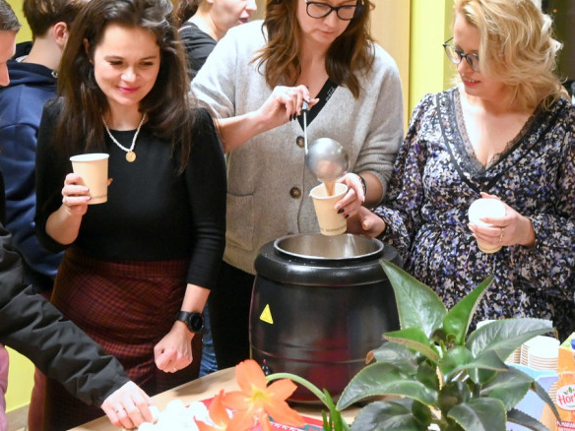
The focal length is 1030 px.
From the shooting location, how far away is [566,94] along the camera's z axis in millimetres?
2143

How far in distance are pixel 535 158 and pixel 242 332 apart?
765 millimetres

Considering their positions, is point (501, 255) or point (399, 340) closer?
point (399, 340)

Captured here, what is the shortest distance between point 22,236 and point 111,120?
53 cm

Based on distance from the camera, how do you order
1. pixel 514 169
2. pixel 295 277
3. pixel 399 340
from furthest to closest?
1. pixel 514 169
2. pixel 295 277
3. pixel 399 340

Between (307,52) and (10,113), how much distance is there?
2.42 ft

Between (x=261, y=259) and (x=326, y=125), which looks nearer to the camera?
(x=261, y=259)

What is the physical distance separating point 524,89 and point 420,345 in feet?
3.38

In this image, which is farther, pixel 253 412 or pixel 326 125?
pixel 326 125

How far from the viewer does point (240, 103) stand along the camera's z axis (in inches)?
88.4

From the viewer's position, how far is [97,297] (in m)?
2.03

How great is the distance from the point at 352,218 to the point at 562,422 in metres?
0.69

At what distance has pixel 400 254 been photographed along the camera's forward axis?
7.02 ft

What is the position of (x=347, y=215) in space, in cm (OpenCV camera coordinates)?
(12, 0, 204)

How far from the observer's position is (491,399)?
1.15 meters

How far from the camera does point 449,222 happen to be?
2086 mm

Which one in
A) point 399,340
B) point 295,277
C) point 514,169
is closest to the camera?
point 399,340

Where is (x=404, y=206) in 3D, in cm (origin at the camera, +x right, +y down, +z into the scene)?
(25, -2, 216)

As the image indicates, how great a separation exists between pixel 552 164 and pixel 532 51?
0.75 feet

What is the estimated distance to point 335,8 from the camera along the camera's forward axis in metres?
2.14

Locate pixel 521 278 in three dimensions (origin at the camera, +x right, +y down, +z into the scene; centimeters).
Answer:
(47, 13, 204)

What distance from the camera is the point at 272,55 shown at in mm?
2217

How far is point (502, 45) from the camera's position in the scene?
1995 millimetres
